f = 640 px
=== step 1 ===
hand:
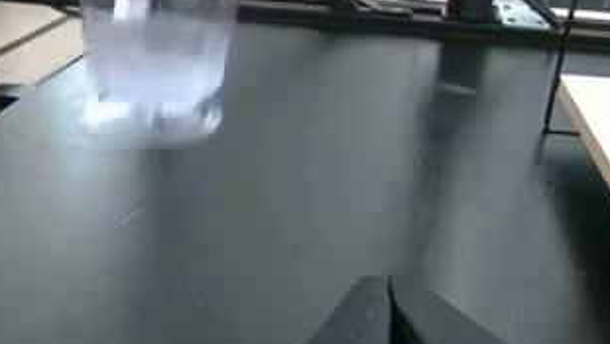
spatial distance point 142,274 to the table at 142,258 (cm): 1.3
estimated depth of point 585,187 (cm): 43.0
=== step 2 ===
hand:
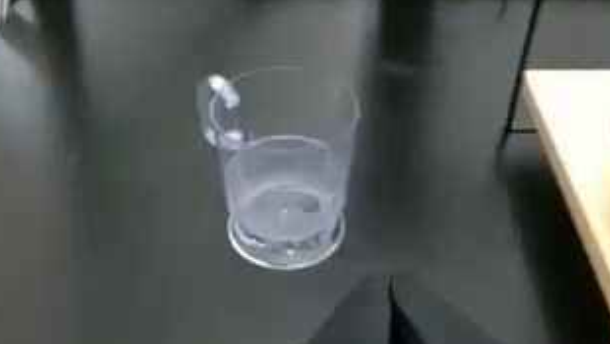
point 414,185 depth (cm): 40.3
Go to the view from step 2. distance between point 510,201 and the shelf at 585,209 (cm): 7.9
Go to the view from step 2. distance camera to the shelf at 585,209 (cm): 31.4
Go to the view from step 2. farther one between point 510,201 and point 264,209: point 510,201
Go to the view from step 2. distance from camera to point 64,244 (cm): 36.1
